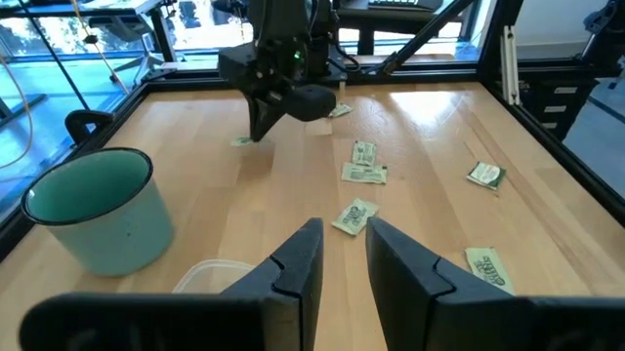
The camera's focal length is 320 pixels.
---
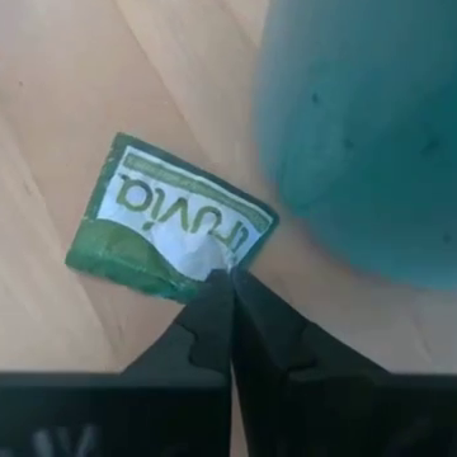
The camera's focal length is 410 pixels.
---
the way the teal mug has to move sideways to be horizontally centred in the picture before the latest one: right.
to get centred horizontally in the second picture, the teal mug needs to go left.
